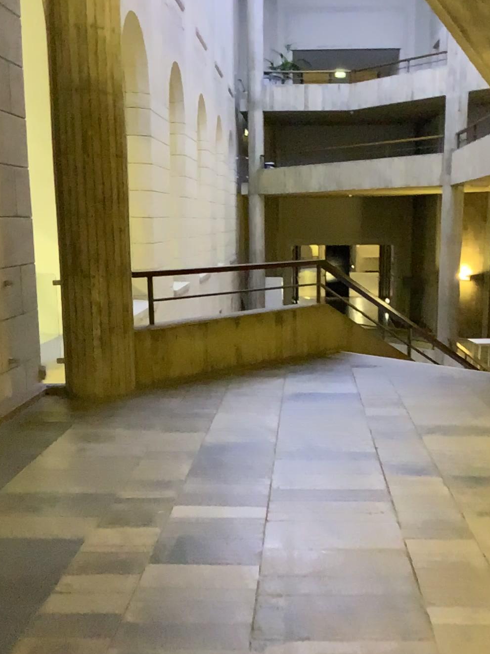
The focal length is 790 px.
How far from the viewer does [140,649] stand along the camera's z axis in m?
2.50

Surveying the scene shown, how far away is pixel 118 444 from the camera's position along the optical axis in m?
4.77

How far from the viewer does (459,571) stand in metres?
2.98

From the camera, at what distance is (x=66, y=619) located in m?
2.69

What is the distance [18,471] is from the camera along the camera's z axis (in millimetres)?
4293

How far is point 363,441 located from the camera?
4720 millimetres

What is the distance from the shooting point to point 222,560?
3134 mm

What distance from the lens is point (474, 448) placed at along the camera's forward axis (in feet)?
14.8

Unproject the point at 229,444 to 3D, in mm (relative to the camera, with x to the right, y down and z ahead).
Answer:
(-91, 712, 4735)

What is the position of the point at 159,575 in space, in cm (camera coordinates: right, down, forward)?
(-33, 95, 301)

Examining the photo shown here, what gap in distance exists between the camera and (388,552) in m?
3.17

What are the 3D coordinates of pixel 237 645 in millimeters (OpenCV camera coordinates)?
(-25, 1022, 2508)
